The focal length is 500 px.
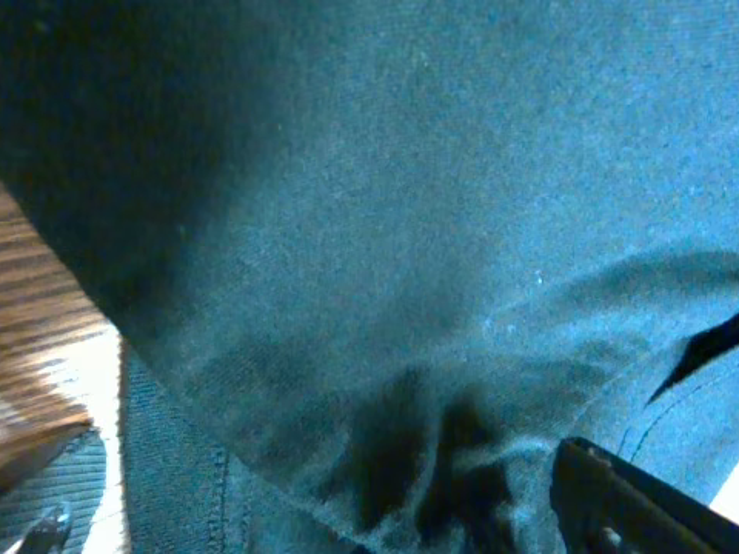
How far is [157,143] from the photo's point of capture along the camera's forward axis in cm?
7.4

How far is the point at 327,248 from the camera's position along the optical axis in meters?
0.092

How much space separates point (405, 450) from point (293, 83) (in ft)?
0.291

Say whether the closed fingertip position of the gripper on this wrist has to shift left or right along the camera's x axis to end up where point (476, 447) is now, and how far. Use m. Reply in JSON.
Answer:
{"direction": "right", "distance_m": 0.036}

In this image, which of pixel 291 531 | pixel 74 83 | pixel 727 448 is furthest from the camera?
pixel 727 448

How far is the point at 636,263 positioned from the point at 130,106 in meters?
0.121

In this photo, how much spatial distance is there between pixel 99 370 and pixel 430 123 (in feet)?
0.242

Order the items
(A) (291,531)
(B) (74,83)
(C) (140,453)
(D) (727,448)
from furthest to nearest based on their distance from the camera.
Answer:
(D) (727,448), (A) (291,531), (C) (140,453), (B) (74,83)

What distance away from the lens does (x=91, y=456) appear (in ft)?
0.289

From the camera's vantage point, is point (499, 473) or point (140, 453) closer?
point (140, 453)

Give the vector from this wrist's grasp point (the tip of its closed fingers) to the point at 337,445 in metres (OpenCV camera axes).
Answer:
(0.001, 0.005, 0.020)

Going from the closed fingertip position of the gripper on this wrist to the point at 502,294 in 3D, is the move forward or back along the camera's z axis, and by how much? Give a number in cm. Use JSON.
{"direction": "forward", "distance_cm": 2.0}

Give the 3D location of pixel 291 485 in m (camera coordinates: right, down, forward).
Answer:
(-0.018, 0.047, 0.112)

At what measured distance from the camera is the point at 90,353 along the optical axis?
8.3 cm

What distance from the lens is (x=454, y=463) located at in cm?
13.1

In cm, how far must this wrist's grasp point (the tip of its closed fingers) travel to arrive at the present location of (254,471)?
2.3

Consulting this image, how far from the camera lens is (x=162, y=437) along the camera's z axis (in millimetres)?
96

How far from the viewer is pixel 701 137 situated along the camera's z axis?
121 mm

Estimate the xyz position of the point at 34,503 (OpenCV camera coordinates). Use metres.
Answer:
(-0.050, 0.034, 0.071)

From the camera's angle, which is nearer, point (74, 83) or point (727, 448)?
point (74, 83)

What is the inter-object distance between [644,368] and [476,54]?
106mm

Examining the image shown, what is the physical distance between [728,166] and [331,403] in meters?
0.112

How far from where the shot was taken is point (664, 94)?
4.36 inches

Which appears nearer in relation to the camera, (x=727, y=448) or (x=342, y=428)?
(x=342, y=428)

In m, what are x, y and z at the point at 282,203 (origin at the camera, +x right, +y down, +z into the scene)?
(-0.015, -0.012, 0.084)

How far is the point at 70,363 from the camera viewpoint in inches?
3.24
